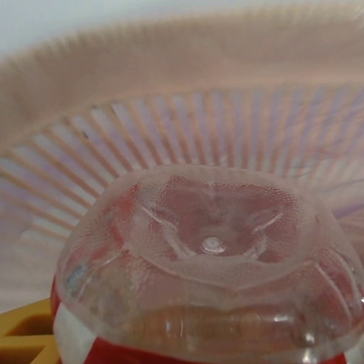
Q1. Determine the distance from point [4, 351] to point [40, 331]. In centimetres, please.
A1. 1.1

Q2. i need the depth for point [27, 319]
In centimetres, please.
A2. 6.8

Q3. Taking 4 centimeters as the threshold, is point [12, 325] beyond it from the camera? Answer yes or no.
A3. yes

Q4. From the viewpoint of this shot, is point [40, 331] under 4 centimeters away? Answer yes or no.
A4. no

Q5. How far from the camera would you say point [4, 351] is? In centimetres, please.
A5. 5.8

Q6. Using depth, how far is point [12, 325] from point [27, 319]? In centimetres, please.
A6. 0.3

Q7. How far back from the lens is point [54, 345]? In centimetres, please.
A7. 6.0

